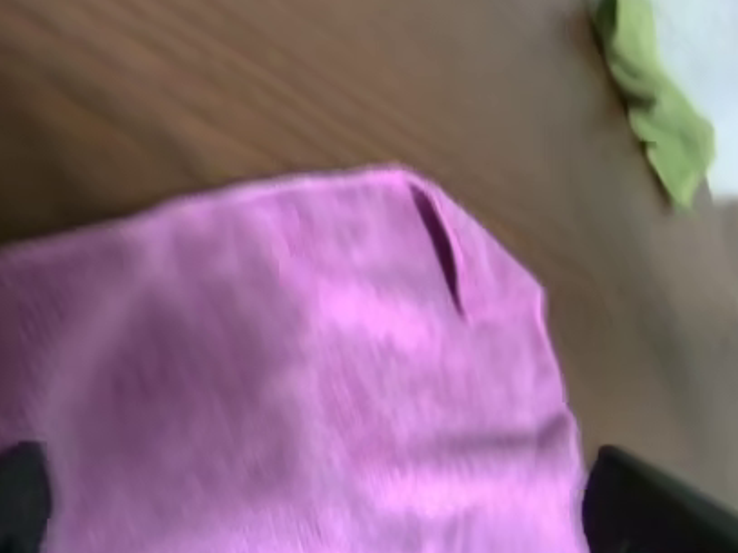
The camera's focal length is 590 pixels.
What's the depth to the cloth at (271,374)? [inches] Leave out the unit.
7.5
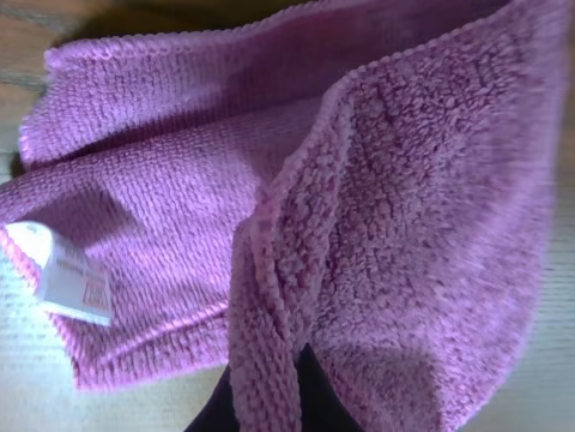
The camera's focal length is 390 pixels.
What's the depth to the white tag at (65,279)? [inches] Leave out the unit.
4.0
